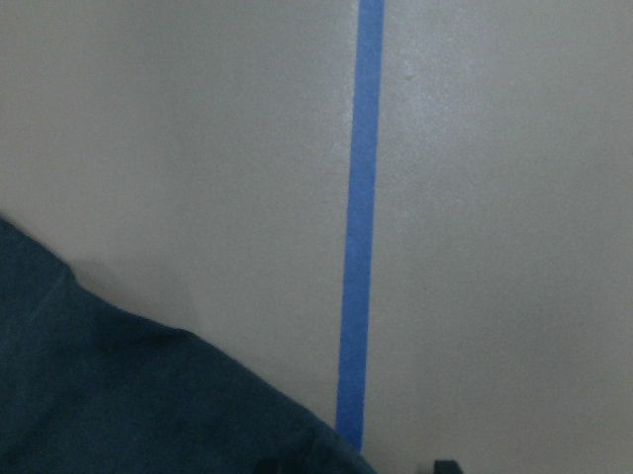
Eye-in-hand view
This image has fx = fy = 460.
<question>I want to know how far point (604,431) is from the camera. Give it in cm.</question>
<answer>16.1 cm.</answer>
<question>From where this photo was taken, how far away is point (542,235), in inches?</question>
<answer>6.8 in.</answer>
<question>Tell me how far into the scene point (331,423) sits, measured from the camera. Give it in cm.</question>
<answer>16.4 cm.</answer>
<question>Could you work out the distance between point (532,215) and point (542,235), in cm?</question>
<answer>0.8 cm.</answer>
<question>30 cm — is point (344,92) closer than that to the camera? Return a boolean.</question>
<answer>True</answer>
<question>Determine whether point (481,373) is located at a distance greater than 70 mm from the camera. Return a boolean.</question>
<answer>True</answer>
